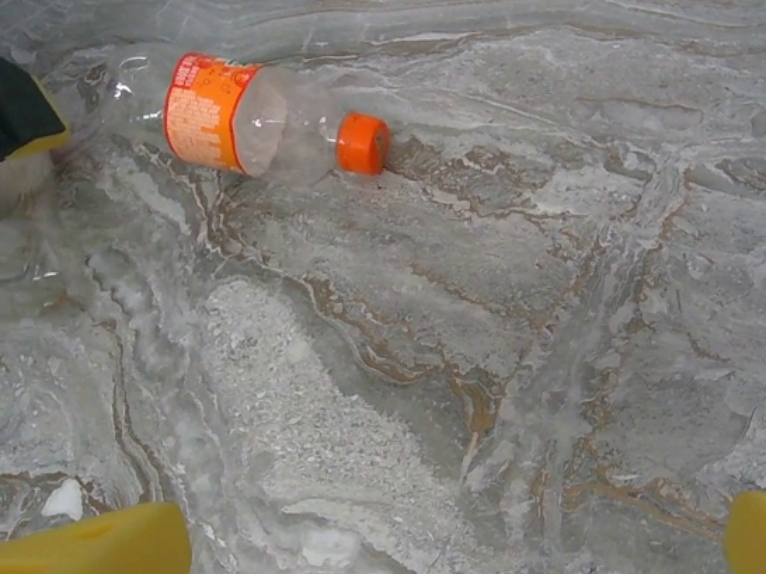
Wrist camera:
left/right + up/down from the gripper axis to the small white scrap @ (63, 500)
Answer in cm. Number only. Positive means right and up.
(-18.2, -11.4)
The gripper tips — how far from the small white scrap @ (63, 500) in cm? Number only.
24.8
